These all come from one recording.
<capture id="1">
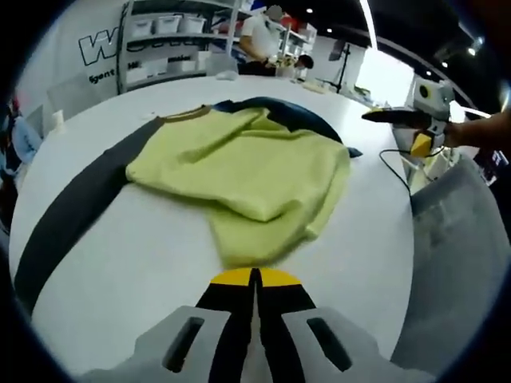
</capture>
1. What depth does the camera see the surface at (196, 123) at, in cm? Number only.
29.2
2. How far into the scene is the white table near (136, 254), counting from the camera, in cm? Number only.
10.8
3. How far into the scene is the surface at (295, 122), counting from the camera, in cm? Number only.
29.8
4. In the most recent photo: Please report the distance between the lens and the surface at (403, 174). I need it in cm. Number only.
32.0
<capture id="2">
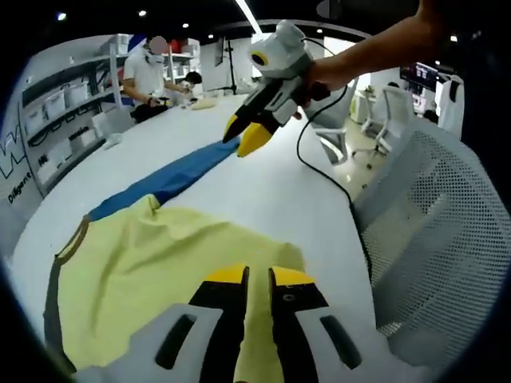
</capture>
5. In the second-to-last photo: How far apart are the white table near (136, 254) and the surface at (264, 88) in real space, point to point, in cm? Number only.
81.0
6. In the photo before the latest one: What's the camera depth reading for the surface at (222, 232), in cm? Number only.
13.7
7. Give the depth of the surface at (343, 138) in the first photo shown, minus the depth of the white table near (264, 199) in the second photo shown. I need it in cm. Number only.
12.7
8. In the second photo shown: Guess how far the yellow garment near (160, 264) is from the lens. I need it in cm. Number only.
15.9
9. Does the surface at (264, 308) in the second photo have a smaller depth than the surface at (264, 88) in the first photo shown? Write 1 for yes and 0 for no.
1
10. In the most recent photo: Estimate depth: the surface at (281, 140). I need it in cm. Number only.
43.4
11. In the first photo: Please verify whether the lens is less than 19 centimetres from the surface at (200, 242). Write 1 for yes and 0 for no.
1
